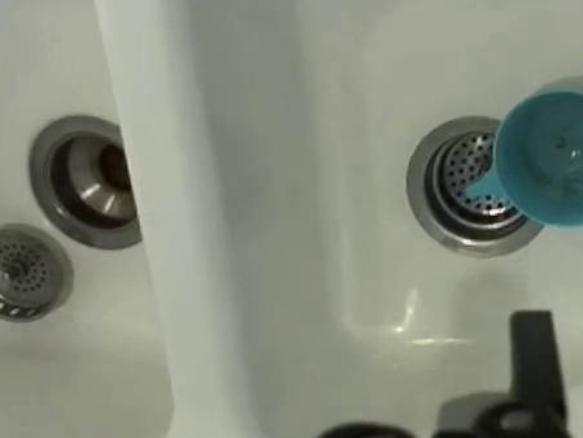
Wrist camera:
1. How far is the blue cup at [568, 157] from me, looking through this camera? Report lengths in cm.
Approximately 65.0 centimetres.
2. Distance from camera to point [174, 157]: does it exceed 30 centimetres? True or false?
true
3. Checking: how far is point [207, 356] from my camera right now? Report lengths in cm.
63.1 centimetres from the camera.
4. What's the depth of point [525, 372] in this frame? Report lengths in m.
0.138 metres or so.
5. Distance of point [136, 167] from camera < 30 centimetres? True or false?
false
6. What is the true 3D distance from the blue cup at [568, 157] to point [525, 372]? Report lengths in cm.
It's about 54.0 centimetres.
